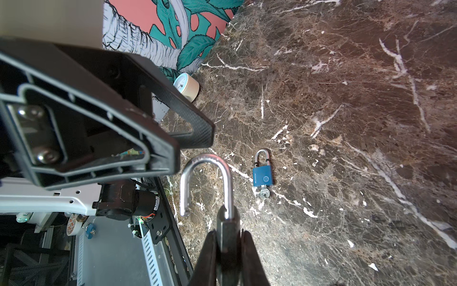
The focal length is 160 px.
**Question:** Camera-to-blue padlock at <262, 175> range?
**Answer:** 30.2 cm

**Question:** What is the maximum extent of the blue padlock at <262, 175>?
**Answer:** 7.3 cm

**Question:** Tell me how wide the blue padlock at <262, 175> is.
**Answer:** 3.5 cm

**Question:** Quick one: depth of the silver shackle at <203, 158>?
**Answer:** 8.5 cm

